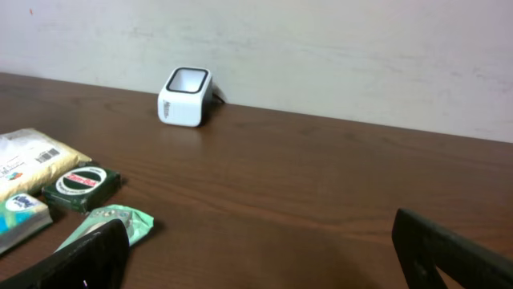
Q: Tell me the along-axis distance from the gripper's tips to the small barcode. Use a full sentence.
A: Measured along the approach axis, the fingertips are short of the small barcode by 23.9 cm.
Q: If you want to line up with the small barcode, is it a left or a right move? Use a full sentence.
A: Horizontally, the small barcode is offset from the gripper to the left.
Q: Would a 10 cm advance of the TCP along its approach vector fall short of the mint packet at <138, 221>? Answer yes or no.
A: yes
Q: Where is the mint packet at <138, 221> left-right relative to the gripper fingers, and how far? Use a full sentence.
A: Compared with the fingertips, the mint packet at <138, 221> sits off to the side by 12.6 cm to the left.
